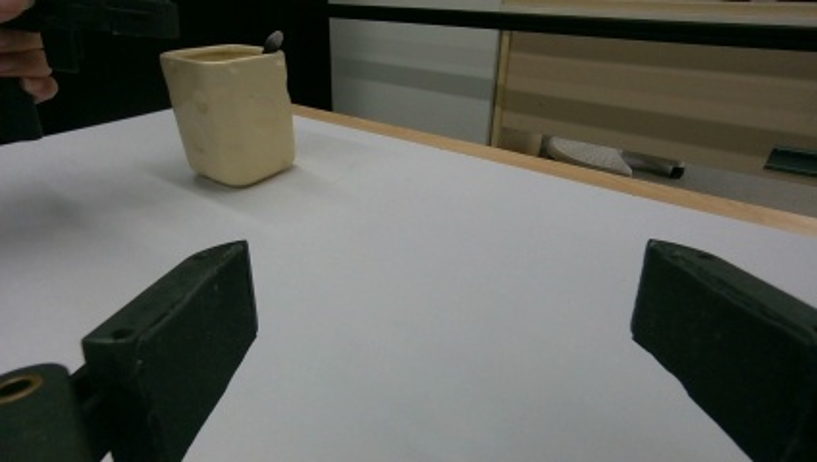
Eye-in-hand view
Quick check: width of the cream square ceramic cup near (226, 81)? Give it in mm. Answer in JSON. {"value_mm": 96}
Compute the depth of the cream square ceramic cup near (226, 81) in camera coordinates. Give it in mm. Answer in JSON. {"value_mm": 327}
